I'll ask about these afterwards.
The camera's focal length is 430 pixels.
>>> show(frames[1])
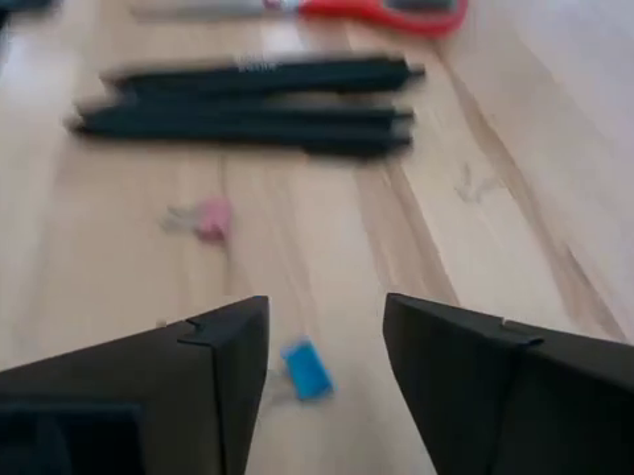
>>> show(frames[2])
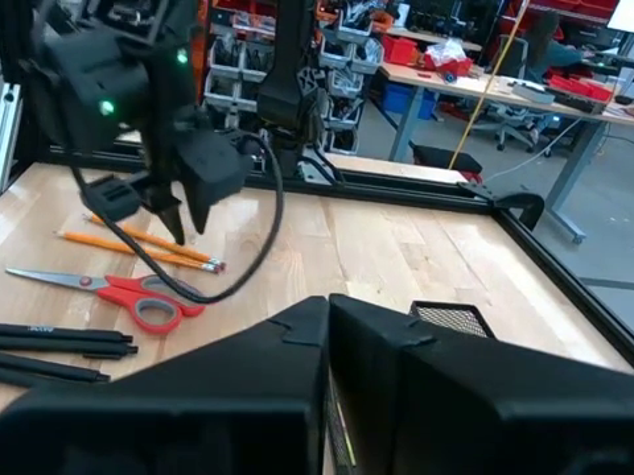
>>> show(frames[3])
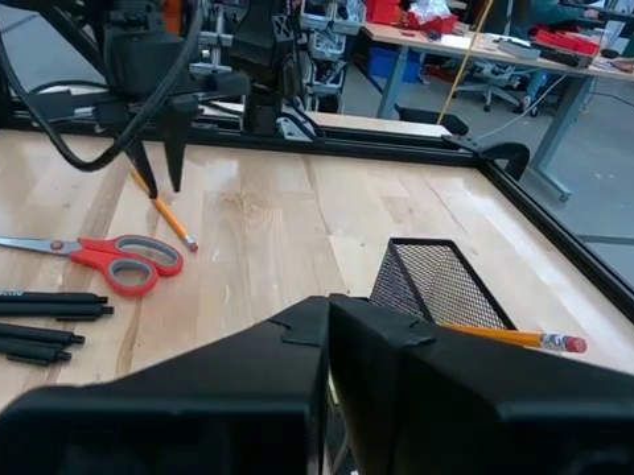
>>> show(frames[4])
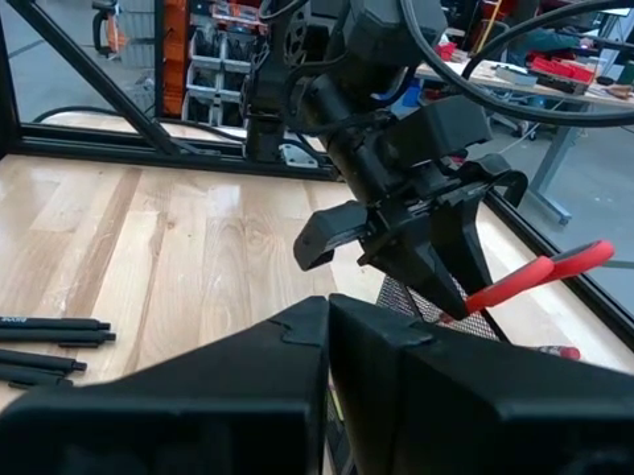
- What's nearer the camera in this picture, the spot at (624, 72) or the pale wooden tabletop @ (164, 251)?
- the pale wooden tabletop @ (164, 251)
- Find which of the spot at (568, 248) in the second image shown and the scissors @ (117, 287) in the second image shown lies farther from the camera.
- the spot at (568, 248) in the second image shown
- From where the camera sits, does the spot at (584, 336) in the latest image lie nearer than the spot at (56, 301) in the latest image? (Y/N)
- N
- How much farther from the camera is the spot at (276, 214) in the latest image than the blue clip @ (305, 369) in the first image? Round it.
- 44 cm
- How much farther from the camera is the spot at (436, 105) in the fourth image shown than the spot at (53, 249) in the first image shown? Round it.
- 12 cm
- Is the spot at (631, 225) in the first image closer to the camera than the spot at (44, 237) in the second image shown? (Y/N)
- Y
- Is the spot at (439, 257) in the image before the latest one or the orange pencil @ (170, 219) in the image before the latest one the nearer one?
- the spot at (439, 257) in the image before the latest one
